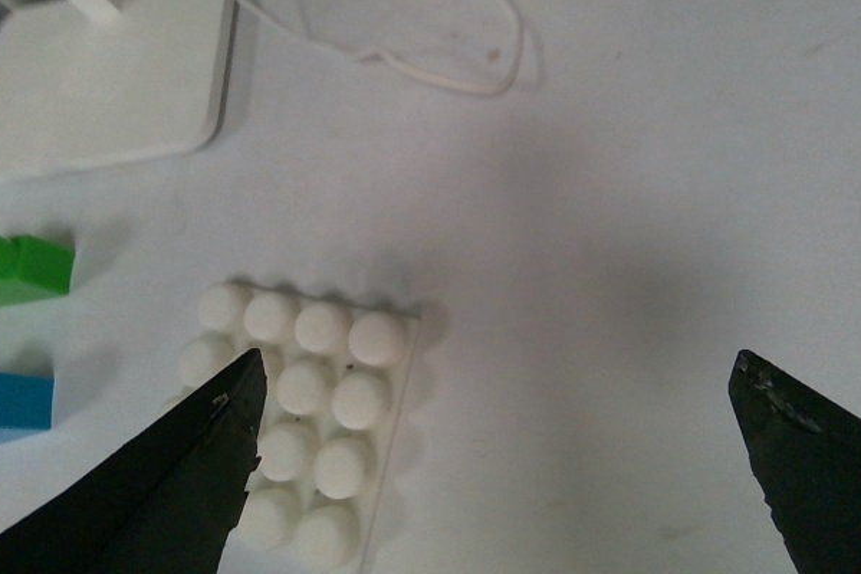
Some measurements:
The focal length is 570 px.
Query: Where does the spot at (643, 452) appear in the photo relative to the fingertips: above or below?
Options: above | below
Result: below
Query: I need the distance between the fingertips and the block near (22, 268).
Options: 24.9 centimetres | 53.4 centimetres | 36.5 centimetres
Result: 36.5 centimetres
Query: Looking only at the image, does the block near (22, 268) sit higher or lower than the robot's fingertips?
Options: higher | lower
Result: higher
